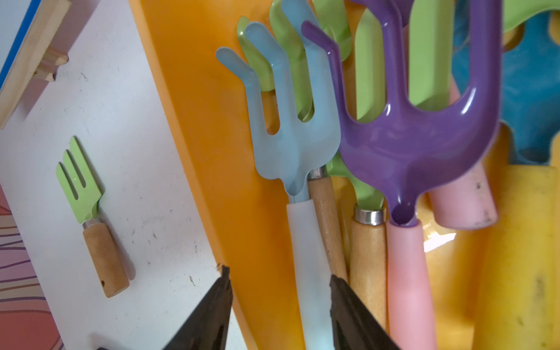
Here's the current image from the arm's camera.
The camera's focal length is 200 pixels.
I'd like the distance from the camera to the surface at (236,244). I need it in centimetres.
I'd say 10.8 cm.
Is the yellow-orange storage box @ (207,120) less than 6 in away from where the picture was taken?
yes
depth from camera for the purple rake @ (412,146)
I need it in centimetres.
Roughly 10.1 cm.
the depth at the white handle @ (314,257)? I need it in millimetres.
Somewhere near 114 mm.
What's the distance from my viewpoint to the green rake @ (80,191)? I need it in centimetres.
Depth: 25.7 cm.
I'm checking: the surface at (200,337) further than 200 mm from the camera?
no
